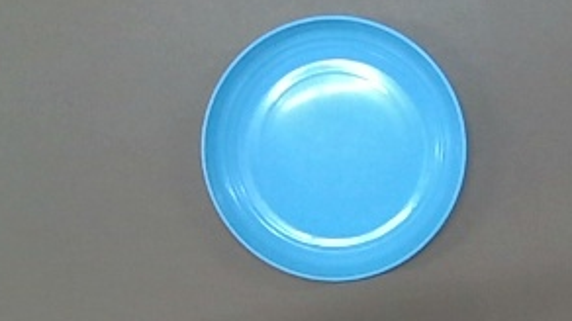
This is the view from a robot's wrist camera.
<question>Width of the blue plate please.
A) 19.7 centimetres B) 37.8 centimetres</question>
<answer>A</answer>
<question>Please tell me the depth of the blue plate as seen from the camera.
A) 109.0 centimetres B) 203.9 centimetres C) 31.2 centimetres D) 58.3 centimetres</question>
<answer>D</answer>
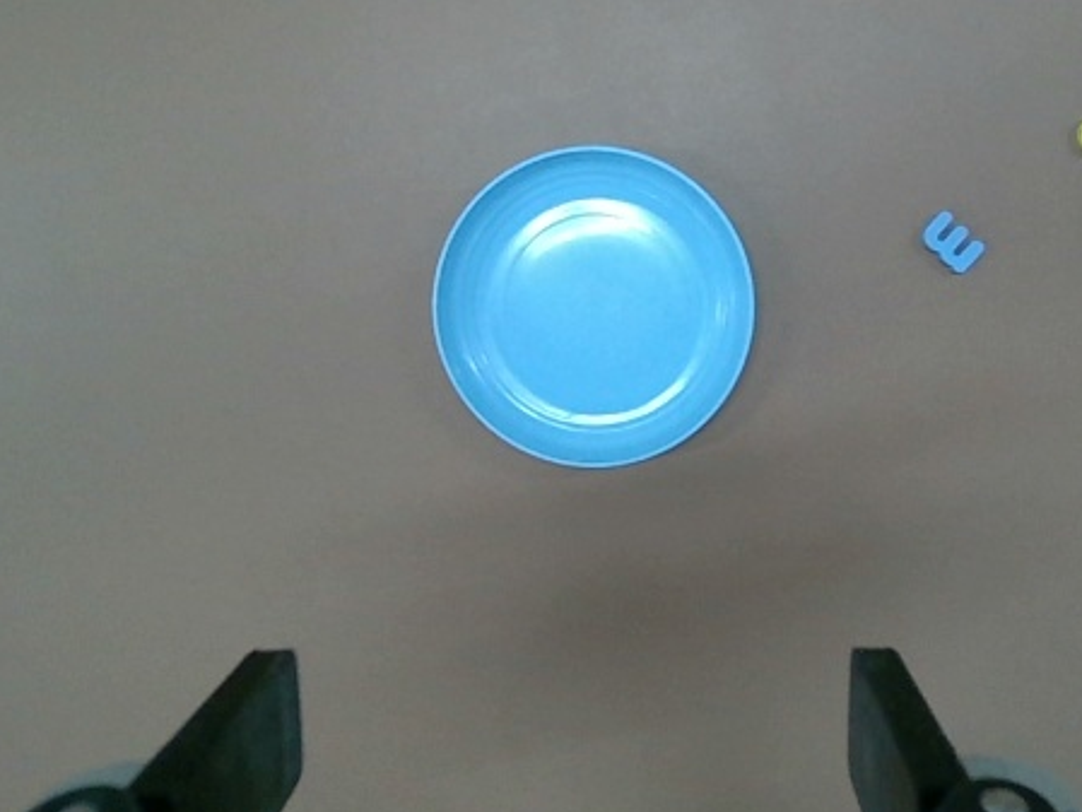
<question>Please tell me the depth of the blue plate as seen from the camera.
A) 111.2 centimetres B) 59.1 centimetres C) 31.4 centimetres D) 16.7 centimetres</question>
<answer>B</answer>
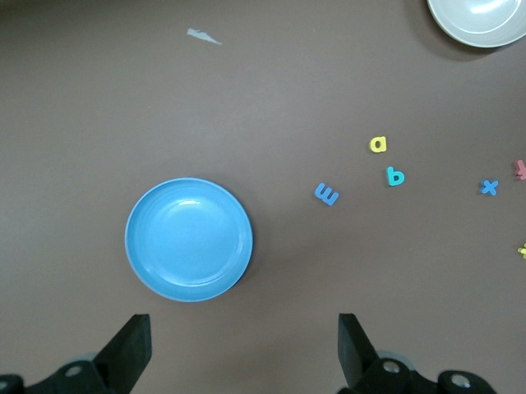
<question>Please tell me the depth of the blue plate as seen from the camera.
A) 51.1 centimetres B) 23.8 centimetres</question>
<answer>A</answer>
